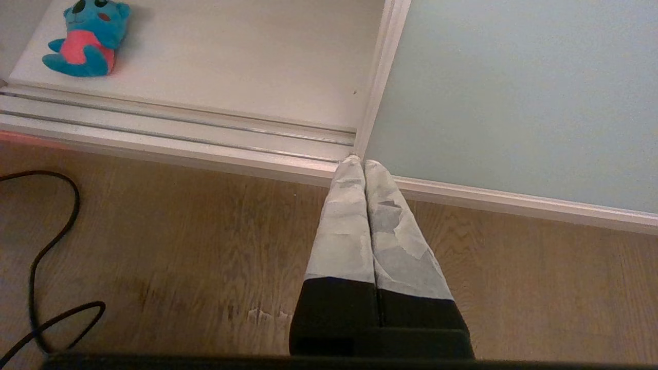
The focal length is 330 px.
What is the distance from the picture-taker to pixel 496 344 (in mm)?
617

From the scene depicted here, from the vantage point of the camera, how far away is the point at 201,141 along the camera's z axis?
0.66 meters

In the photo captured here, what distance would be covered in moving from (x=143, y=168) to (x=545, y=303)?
860mm

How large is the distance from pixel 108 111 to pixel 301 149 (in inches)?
15.81

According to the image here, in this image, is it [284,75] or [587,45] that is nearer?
[587,45]

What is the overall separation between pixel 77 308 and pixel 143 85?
0.45 m

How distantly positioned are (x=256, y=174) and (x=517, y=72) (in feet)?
1.67

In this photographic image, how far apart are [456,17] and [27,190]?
0.84 meters

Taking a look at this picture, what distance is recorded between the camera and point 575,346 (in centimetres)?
62.0

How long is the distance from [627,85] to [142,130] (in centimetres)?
75.5

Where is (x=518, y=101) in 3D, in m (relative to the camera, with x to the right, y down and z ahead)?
(0.216, -0.098, 0.378)

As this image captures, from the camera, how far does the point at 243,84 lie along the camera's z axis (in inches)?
26.94

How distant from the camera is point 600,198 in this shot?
0.60 m

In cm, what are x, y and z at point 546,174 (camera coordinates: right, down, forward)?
(35.1, -2.0, 53.7)

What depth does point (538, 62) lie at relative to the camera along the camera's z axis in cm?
32.4

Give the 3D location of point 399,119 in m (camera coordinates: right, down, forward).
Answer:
(0.091, -0.090, 0.443)

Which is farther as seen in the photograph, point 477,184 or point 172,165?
point 172,165

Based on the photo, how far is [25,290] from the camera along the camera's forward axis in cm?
61.8

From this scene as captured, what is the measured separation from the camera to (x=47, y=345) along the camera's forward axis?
588mm

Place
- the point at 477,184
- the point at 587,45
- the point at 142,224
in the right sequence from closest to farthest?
1. the point at 587,45
2. the point at 477,184
3. the point at 142,224

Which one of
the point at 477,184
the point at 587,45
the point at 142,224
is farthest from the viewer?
the point at 142,224

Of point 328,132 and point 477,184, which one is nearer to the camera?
point 477,184

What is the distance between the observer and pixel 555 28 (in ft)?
0.94
